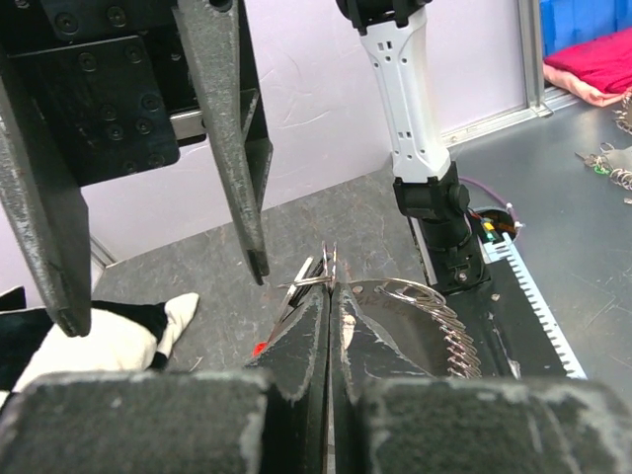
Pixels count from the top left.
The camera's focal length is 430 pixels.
Question: From the camera, how far is the spot at (525, 104)? Report lengths in inches. No need to be exact.
Answer: 32 inches.

Question: The spot at (259, 220) closer than the spot at (184, 333)? Return a boolean.
Answer: True

Question: what depth is the spot at (515, 46) at
Report lengths in inches. No need to be exact.
Answer: 30 inches.

Question: Range to the spot at (560, 69)? Report lengths in inches. No need to be exact.
Answer: 33 inches.

Question: What's the z-distance of the spot at (54, 286) from the camera? Report lengths in inches. No need to be exact.
Answer: 4 inches.

Question: Could you estimate how far the spot at (559, 29) is from the camera? Report lengths in inches. No need to be exact.
Answer: 33 inches.

